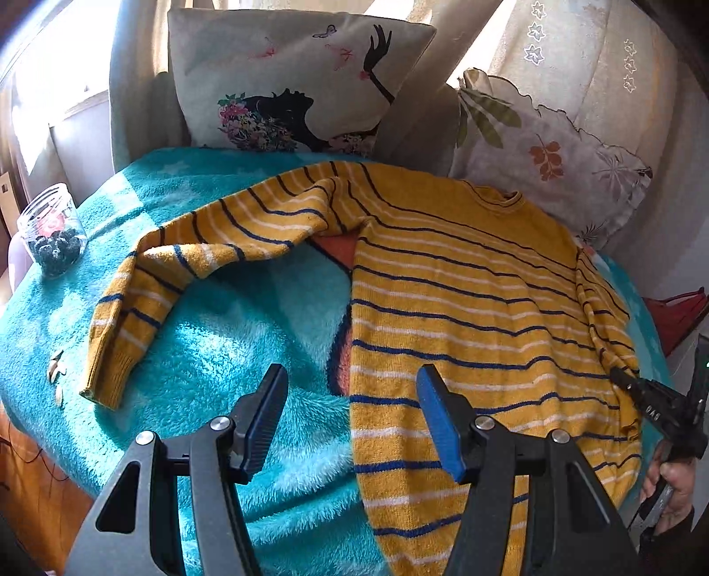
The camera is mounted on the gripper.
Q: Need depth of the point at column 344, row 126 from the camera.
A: 34.3 centimetres.
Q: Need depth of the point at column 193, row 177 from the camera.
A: 29.4 centimetres.
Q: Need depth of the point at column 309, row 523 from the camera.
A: 10.8 centimetres.
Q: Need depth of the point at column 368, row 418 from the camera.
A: 14.7 centimetres.
